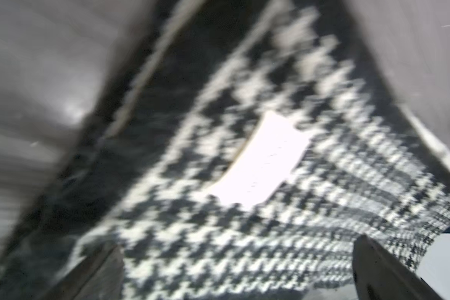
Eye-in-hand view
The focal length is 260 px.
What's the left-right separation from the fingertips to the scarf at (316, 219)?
right 7.4 centimetres
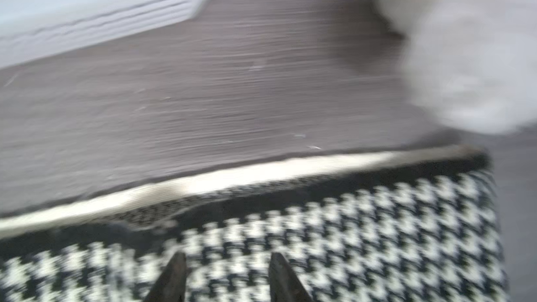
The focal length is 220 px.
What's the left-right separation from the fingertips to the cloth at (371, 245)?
right 12.4 centimetres
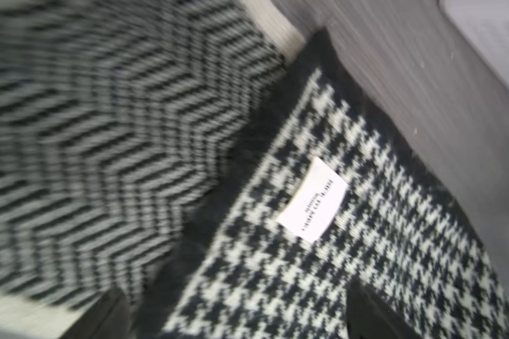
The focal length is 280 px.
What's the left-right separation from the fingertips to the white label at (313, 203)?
right 5.7 centimetres
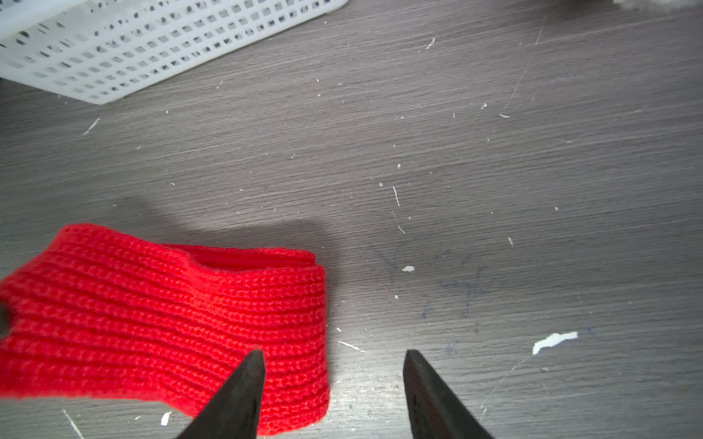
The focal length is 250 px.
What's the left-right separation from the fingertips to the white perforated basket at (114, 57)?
left 17.2 centimetres
